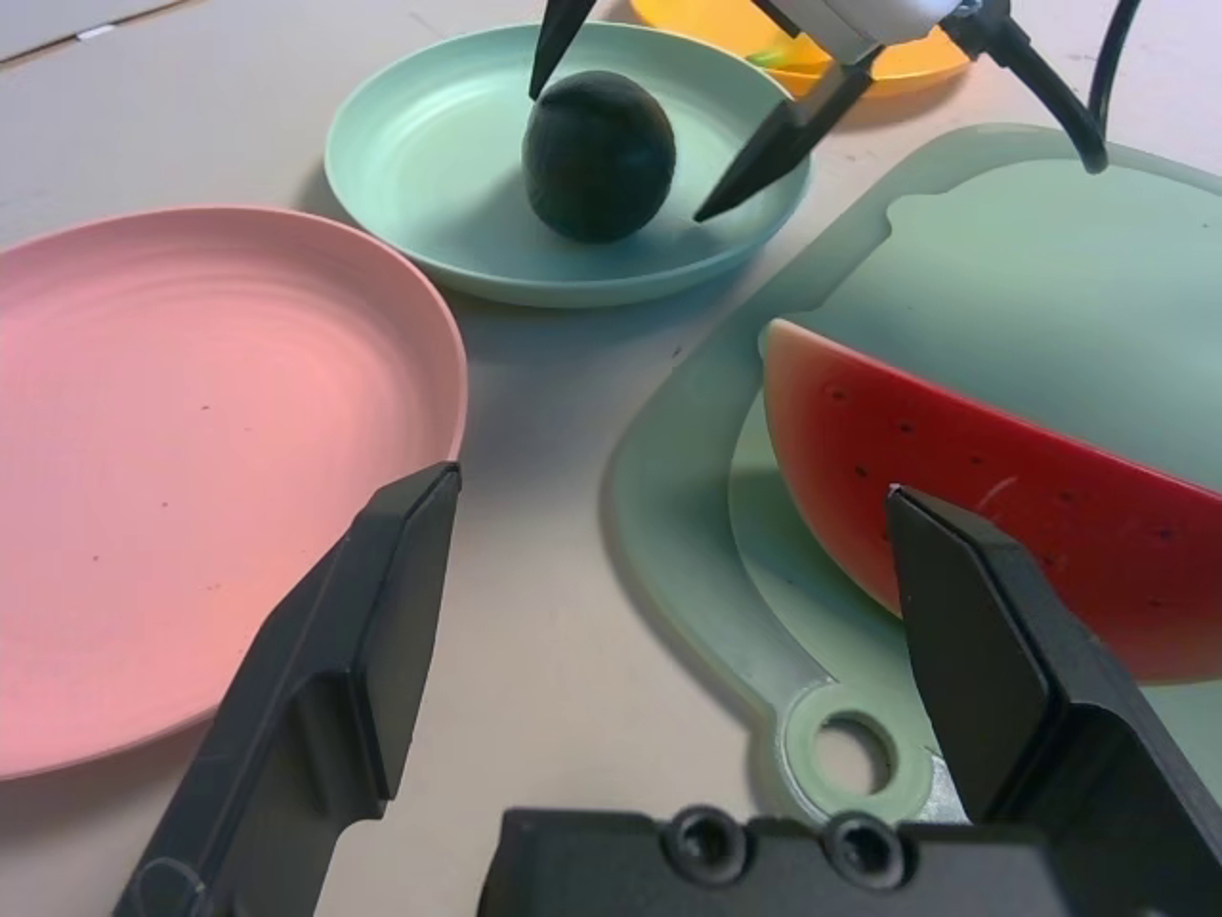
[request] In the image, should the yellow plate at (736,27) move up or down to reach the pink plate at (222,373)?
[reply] Down.
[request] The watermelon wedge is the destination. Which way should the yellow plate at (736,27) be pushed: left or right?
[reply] Right.
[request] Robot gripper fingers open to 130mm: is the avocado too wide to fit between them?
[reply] Nope.
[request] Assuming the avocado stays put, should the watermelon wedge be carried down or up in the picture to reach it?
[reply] Up.
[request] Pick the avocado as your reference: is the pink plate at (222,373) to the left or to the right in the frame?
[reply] Left.
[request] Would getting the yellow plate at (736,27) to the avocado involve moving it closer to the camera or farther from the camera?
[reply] Closer.
